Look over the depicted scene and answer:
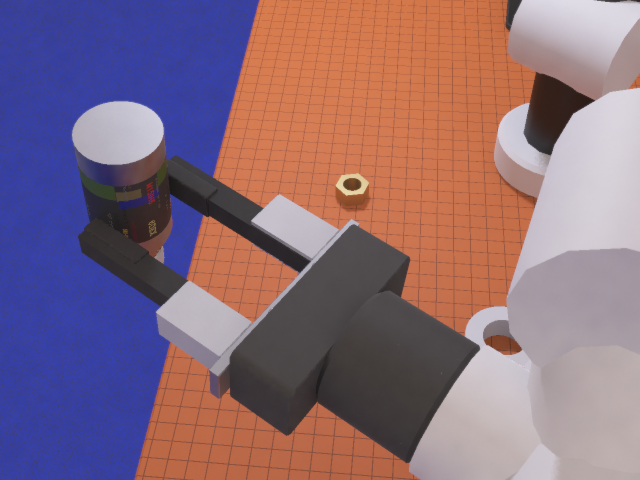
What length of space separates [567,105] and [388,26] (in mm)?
295

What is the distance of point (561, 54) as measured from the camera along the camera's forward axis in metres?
0.675

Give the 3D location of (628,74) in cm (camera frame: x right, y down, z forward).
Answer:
(24.3, -13.0, 69.4)

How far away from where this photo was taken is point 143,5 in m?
2.367

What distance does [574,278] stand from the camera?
1.029 feet

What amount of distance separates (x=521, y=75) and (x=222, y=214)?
524 millimetres

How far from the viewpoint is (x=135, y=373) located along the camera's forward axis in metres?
1.566

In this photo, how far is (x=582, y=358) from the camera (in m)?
0.338

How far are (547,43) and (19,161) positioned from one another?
4.997ft

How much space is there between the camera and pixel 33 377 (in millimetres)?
1563

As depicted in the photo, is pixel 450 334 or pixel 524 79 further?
pixel 524 79

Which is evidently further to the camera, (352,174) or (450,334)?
(352,174)

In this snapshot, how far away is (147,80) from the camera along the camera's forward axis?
2.143 metres

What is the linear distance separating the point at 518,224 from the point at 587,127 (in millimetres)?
396

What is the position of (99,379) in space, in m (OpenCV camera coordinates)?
(-0.390, 0.247, 1.558)

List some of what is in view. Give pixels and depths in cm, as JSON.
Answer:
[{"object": "bottle", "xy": [125, 171], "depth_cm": 41.3}]

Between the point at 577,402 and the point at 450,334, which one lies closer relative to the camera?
the point at 577,402

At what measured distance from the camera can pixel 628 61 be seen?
0.678 meters
